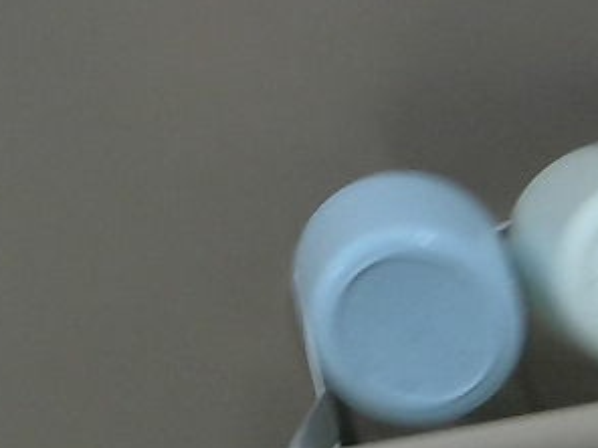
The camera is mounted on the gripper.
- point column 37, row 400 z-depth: 42.5 cm.
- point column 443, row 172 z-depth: 41.9 cm.
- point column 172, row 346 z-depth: 42.2 cm.
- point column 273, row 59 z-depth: 42.9 cm.
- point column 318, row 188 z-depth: 42.2 cm.
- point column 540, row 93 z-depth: 41.7 cm.
